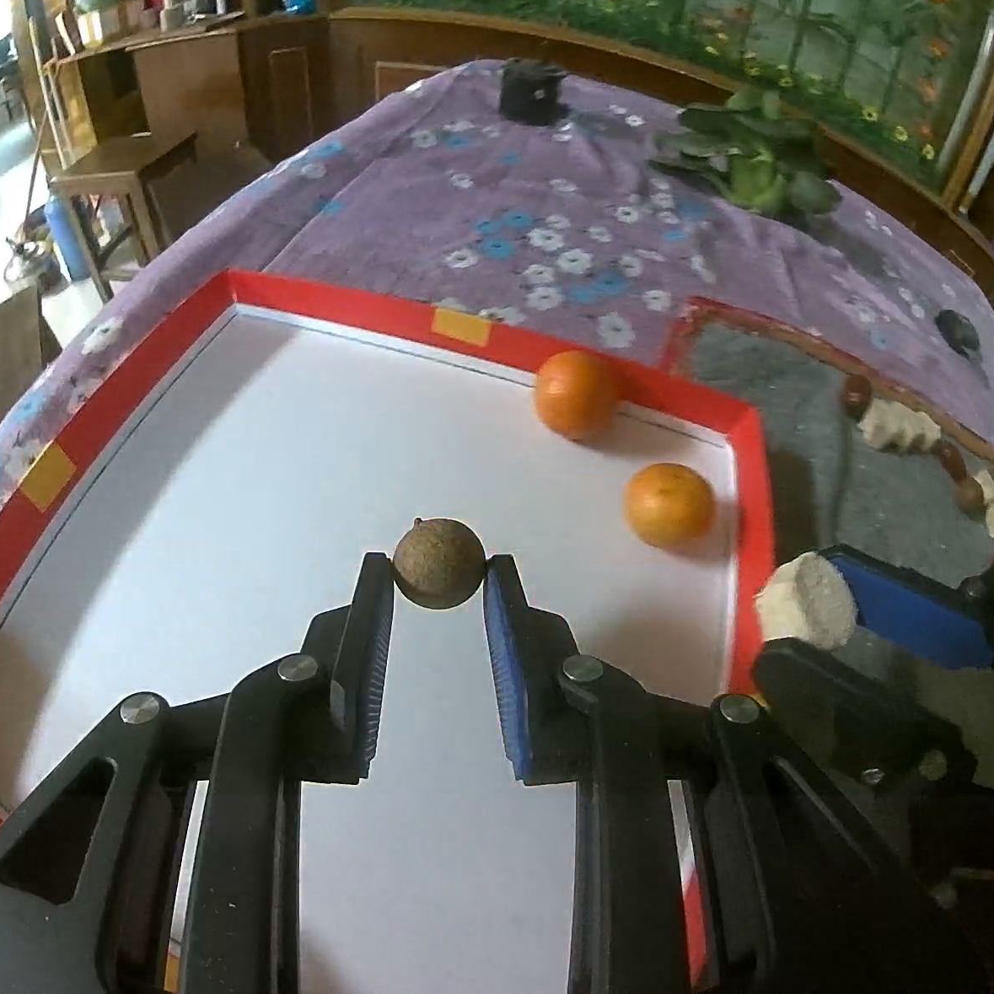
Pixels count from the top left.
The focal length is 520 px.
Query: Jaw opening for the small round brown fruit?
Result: 0.8 inches
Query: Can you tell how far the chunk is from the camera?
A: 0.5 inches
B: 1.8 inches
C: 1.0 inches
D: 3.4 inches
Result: D: 3.4 inches
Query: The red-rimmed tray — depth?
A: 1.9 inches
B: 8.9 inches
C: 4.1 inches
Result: B: 8.9 inches
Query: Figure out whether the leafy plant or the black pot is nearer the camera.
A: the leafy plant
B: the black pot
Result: A: the leafy plant
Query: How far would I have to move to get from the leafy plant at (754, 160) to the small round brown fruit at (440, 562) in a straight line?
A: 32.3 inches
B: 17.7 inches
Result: B: 17.7 inches
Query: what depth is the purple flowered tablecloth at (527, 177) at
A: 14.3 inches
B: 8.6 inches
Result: A: 14.3 inches
